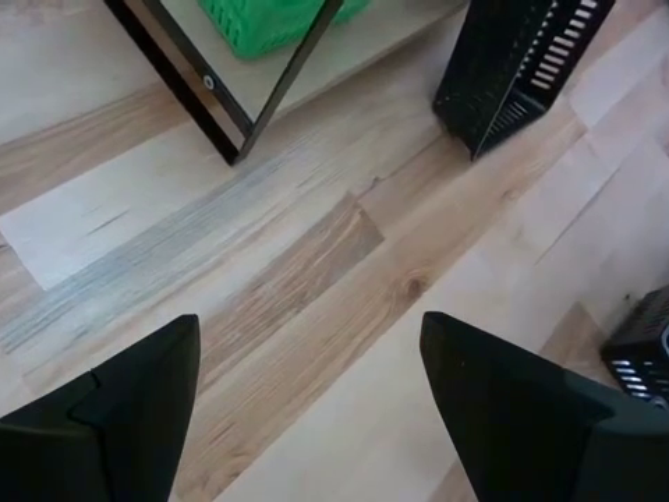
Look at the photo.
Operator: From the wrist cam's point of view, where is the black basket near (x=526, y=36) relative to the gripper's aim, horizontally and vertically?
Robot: 144mm to the right, then 87mm up
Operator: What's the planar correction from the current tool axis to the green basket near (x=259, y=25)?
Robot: 15mm to the left, then 85mm up
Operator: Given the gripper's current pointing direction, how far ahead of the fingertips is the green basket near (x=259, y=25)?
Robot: around 137mm
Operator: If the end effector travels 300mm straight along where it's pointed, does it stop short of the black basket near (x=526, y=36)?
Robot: no
